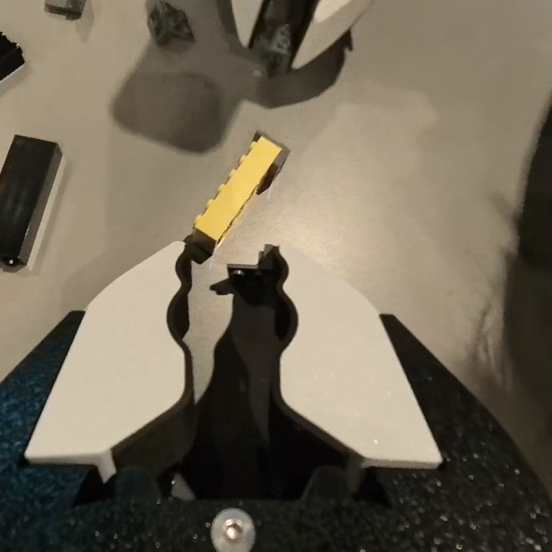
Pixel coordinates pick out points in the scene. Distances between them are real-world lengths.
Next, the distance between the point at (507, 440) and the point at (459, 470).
They're about 12 mm apart.
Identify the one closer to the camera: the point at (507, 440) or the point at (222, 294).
The nearer one is the point at (507, 440).
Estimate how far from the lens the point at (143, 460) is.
Around 66 mm.
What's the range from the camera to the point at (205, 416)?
Its depth is about 130 mm.
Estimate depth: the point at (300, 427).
Maybe 70 mm.
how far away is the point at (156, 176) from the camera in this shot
Close to 150 mm.
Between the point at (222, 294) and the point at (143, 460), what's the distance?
approx 82 mm
